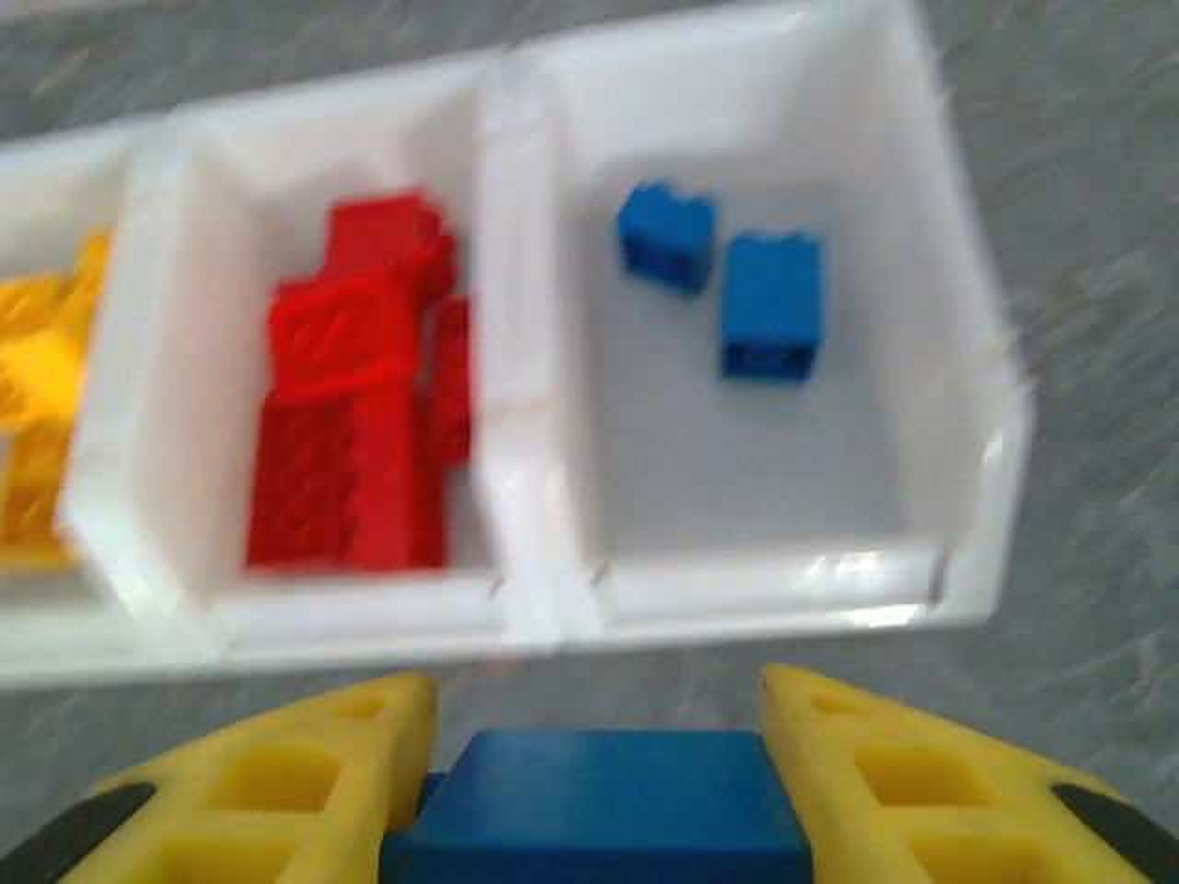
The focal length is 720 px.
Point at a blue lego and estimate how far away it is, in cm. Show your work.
Location: (665, 231)
Edges: (652, 280), (678, 197)
Size in pixels = √((678 - 652)² + (280 - 197)²) = 87 px
Real size ≈ 3.3 cm
Distance = focal length · real size / size in pixels = 720 · 3.3 / 87 = 27.3 cm
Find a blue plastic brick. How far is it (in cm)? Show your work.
Location: (538, 805)
Edges: (426, 807), (789, 807)
Size in pixels = 789 - 426 = 363 px
Real size ≈ 3.7 cm
Distance = focal length · real size / size in pixels = 720 · 3.7 / 363 = 7.3 cm
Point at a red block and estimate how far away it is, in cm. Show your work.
Location: (345, 332)
Edges: (271, 340), (417, 323)
Size in pixels = √((417 - 271)² + (340 - 323)²) = 147 px
Real size ≈ 5.1 cm
Distance = focal length · real size / size in pixels = 720 · 5.1 / 147 = 25.0 cm
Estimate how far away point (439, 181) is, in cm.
26.6
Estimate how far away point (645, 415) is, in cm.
26.0
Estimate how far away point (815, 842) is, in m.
0.069
